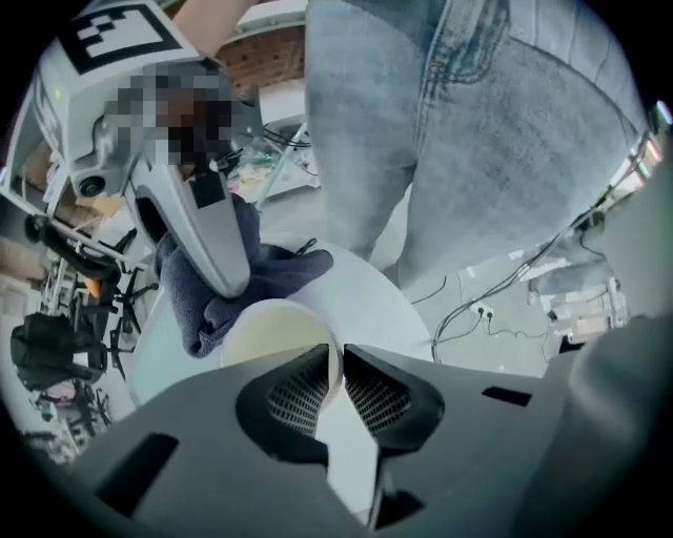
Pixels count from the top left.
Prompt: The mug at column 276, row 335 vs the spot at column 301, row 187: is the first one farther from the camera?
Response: No

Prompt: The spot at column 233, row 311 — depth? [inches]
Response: About 3.5 inches

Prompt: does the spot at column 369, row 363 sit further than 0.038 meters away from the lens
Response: Yes

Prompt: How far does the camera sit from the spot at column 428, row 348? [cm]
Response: About 16.3 centimeters

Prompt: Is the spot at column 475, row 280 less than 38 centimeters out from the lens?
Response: No

